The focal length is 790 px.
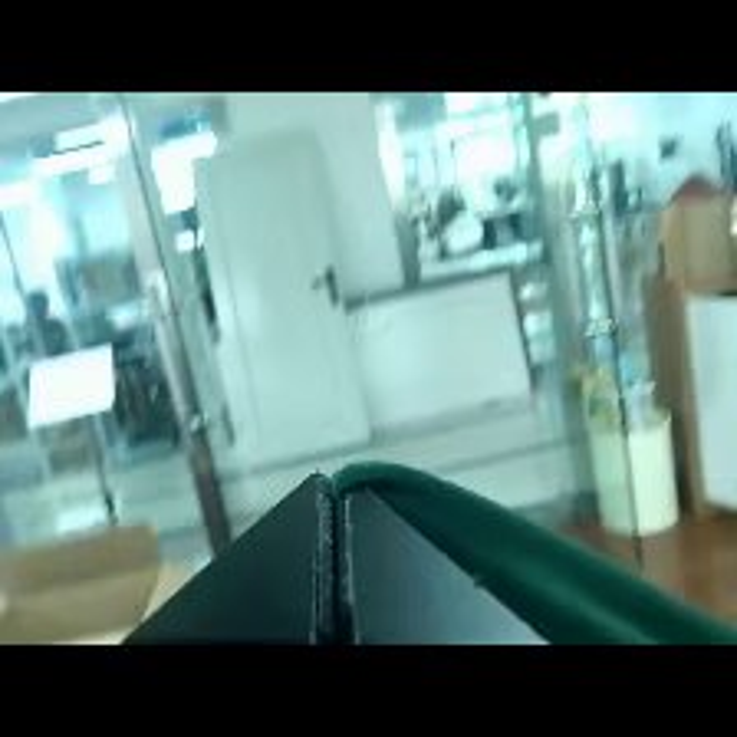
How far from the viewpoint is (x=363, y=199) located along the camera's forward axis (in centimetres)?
175.5

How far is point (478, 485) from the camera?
1980 millimetres

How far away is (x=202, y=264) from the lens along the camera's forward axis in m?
1.752

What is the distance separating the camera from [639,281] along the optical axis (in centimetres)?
188.2

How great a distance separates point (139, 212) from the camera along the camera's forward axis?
1718mm

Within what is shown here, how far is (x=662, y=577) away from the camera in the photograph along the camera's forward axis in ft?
5.558

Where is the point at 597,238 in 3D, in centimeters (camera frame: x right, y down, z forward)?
(59.4, -33.4, 184.8)

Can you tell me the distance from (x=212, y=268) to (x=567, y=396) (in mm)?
911

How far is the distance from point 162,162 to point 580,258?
975 mm

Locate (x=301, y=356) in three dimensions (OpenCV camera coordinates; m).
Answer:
(-0.097, -0.056, 1.833)

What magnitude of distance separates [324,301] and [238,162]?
1.167 feet

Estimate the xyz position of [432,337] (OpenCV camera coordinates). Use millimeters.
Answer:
(212, -104, 1877)

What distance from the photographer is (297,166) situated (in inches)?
67.83

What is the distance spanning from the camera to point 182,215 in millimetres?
1722

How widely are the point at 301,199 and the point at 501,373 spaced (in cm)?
63.9

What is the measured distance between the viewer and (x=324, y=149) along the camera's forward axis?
1720 mm

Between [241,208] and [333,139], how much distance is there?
250 mm

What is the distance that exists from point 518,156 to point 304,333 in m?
0.627
